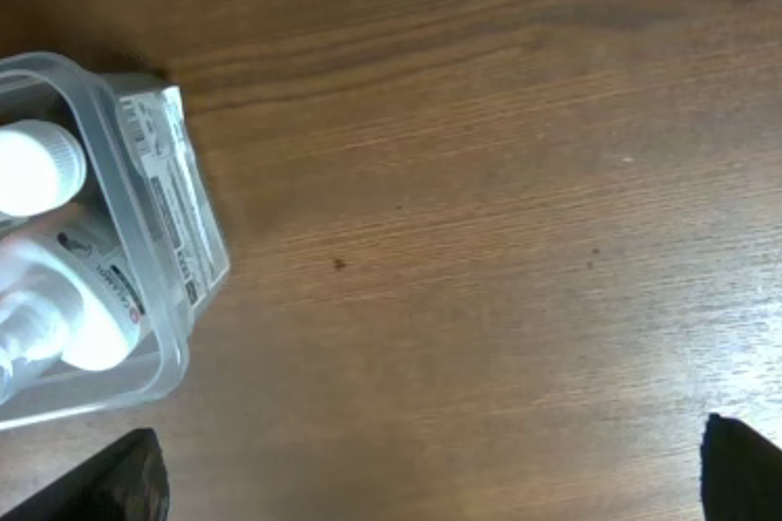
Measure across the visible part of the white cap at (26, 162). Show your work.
Actual span ≈ 3.0 cm
Edges: (14, 124), (43, 212)
Span in the image = √((43 − 14)² + (212 − 124)²) = 93 px
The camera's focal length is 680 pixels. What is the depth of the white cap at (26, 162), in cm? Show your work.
Depth = focal length × actual span ÷ span in the image = 680 × 3.0 ÷ 93 = 21.9 cm
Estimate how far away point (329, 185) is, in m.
0.333
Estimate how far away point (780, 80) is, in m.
0.304
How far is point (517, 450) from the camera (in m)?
0.364
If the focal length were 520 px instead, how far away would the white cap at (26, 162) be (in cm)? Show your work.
Depth = focal length × actual span ÷ span in the image = 520 × 3.0 ÷ 93 = 16.8 cm
